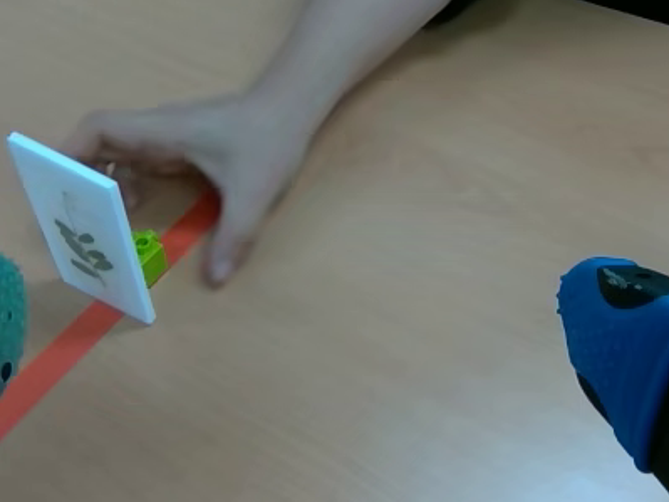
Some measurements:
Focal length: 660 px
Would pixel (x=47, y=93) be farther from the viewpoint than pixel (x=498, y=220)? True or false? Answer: true
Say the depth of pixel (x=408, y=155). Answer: 17.9 inches
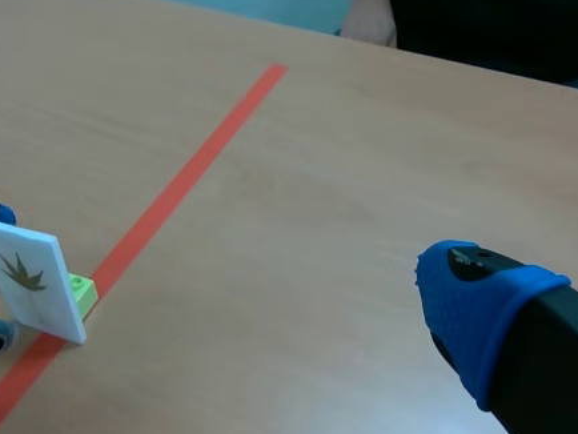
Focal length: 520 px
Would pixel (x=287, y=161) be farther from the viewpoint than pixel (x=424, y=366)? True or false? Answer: true
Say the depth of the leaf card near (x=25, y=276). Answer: 11.9 inches
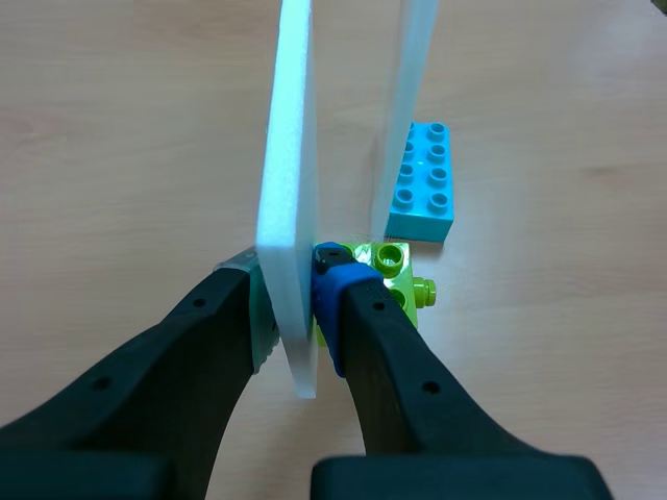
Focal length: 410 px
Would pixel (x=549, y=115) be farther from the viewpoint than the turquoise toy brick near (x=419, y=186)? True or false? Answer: true
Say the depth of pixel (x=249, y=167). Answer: 9.5 inches
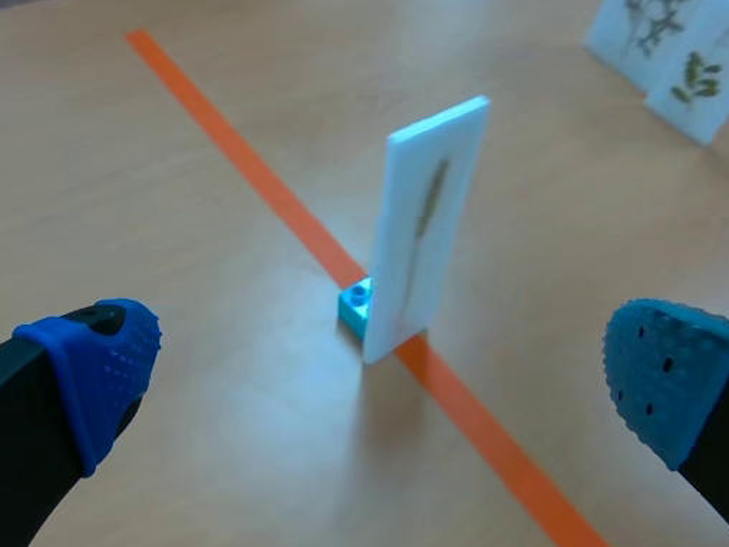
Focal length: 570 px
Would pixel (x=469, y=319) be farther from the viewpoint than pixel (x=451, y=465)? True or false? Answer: true
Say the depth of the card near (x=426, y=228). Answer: 9.9 inches
